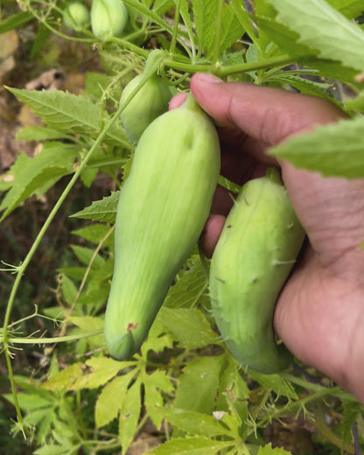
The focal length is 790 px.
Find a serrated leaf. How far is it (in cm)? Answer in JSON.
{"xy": [69, 113], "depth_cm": 48.5}
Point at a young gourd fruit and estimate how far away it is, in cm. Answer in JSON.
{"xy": [159, 220], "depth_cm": 34.3}
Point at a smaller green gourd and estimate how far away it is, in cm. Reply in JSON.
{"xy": [254, 271], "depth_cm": 35.1}
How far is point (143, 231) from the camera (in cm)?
34.4
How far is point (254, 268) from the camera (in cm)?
35.1
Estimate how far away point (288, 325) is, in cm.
37.4
